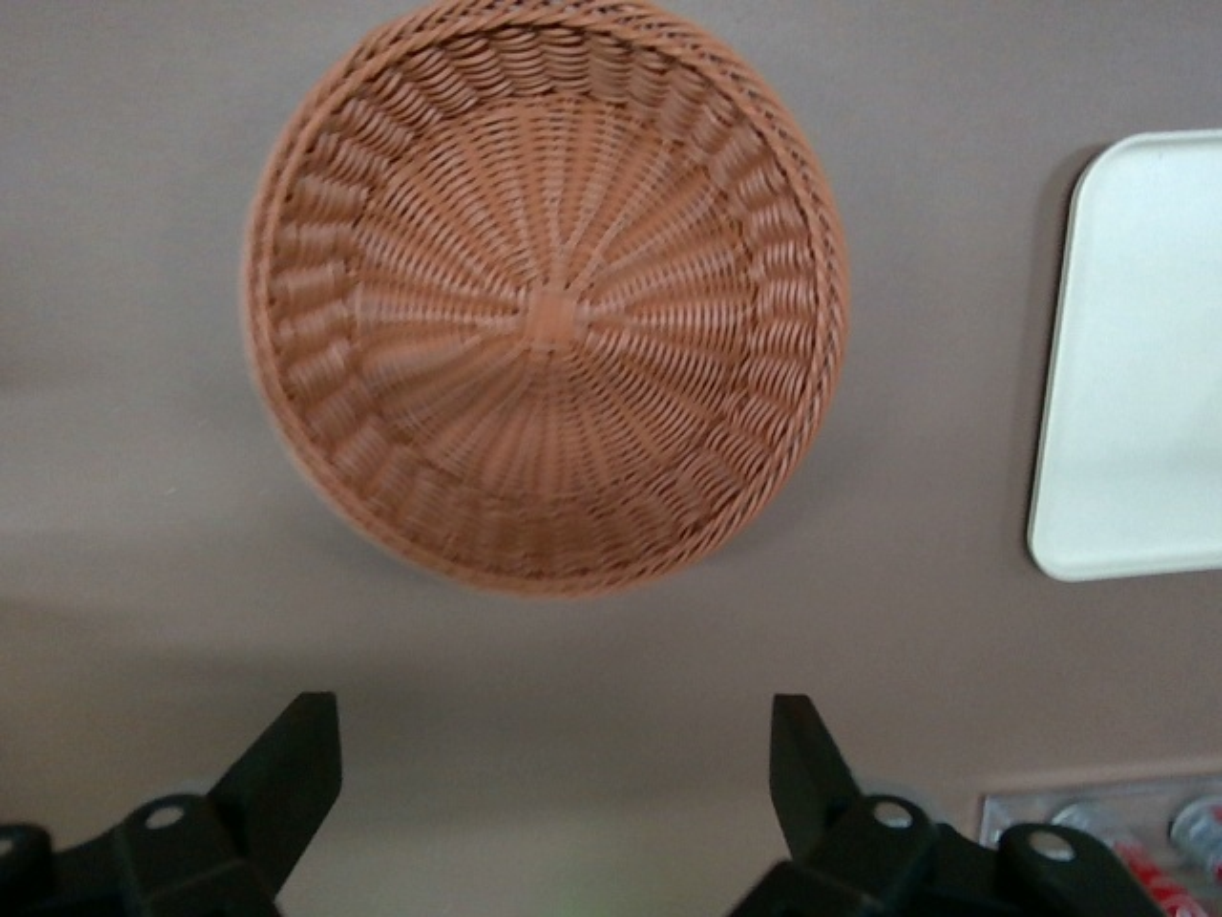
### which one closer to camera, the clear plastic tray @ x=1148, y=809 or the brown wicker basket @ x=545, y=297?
brown wicker basket

